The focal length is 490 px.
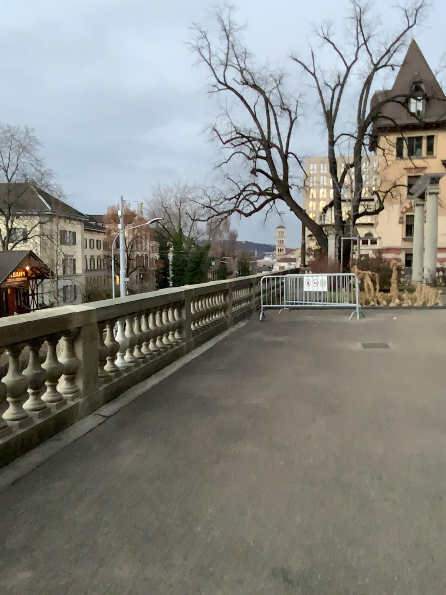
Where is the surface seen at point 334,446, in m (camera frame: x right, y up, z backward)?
(0.89, -1.23, -3.88)

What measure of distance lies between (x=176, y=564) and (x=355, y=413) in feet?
8.61

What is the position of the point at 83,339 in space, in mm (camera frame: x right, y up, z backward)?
(-1359, -475, -4828)

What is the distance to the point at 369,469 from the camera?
11.3 feet

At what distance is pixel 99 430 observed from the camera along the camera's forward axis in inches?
174

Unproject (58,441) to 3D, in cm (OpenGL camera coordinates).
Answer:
(-137, -126, -412)

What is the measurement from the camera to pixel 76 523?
288cm

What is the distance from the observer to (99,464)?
3.69m

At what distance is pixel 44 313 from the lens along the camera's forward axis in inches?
160

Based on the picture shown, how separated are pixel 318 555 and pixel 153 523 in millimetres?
961

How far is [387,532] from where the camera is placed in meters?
2.66

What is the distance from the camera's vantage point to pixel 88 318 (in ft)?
15.8

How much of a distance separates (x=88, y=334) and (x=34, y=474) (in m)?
1.60

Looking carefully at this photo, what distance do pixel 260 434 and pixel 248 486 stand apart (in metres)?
0.95

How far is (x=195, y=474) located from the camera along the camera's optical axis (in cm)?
349

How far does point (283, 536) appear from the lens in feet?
8.76
